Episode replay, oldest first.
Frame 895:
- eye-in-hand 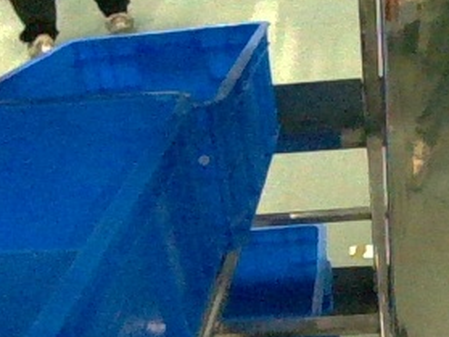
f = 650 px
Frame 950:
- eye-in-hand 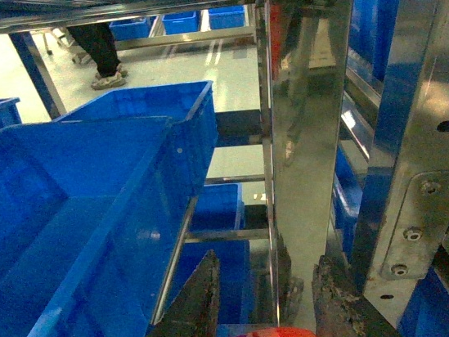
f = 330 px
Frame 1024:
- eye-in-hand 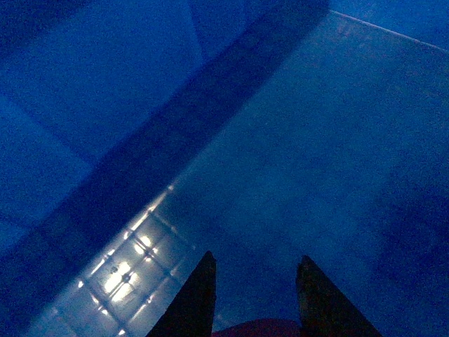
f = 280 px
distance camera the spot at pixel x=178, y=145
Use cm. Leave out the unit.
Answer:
24.1
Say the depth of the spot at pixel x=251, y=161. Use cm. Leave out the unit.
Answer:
22.8
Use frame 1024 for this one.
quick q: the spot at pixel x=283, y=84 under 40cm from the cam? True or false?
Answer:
True
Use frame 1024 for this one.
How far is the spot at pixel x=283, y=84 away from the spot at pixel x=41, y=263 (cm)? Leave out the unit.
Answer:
24.8
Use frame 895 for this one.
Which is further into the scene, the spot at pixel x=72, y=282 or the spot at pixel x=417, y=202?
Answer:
spot at pixel x=72, y=282
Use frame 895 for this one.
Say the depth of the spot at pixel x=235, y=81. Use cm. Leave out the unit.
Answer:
69.5
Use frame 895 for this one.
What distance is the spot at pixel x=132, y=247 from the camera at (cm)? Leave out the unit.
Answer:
41.1
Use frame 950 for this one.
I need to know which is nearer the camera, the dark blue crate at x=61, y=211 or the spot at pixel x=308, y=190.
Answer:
spot at pixel x=308, y=190
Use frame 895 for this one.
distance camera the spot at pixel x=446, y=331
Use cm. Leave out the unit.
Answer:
21.3
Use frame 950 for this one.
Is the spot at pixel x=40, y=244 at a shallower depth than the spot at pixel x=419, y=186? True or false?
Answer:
False
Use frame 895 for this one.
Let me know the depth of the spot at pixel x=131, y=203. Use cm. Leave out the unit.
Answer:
41.7
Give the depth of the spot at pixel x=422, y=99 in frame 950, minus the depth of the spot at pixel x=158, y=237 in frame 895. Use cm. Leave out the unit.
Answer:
-26.0
